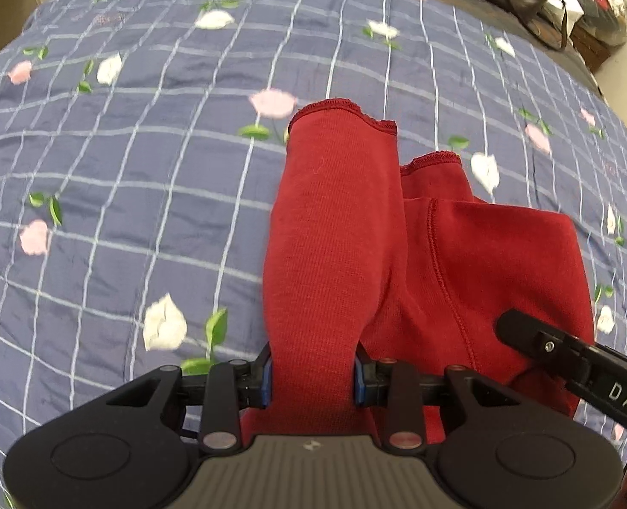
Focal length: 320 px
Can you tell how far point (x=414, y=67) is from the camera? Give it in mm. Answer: 359 millimeters
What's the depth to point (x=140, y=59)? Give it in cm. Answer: 31.8 centimeters
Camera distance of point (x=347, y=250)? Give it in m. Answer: 0.136 meters
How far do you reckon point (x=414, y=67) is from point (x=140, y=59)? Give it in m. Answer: 0.368 meters
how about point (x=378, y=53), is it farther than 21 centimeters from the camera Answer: yes
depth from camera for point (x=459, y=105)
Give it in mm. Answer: 351 millimeters
